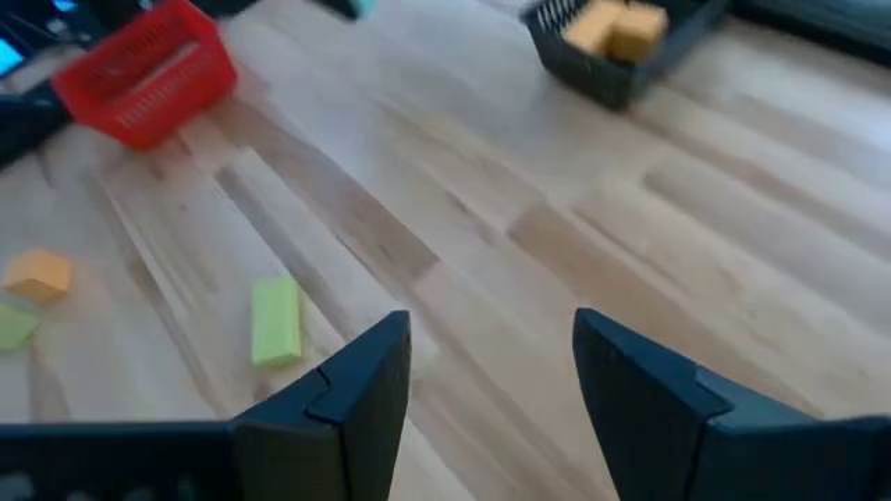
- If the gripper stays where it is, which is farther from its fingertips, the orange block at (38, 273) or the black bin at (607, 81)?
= orange block
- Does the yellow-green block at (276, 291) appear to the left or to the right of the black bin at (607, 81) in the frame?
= left
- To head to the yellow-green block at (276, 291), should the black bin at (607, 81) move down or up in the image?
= down
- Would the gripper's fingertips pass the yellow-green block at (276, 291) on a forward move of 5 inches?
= no
